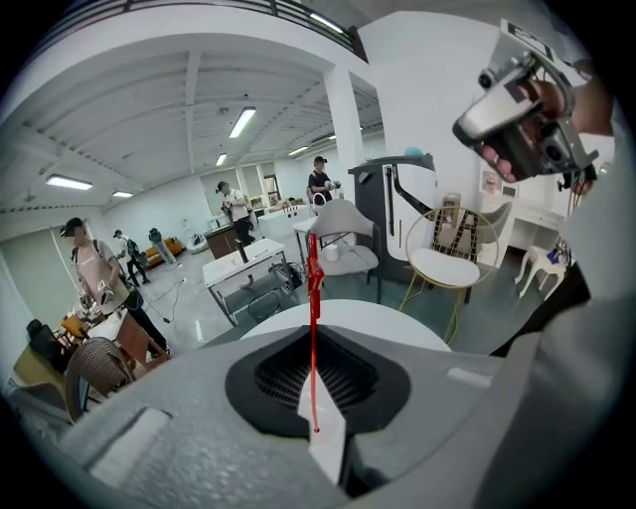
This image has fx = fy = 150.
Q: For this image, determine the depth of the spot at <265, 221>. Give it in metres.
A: Approximately 3.75 metres.
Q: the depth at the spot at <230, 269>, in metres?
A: Approximately 1.06 metres.
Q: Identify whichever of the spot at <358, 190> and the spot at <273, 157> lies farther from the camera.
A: The spot at <273, 157>.
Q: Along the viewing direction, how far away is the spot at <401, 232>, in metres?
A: Approximately 1.12 metres.
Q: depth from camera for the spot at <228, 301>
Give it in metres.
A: Approximately 1.26 metres.
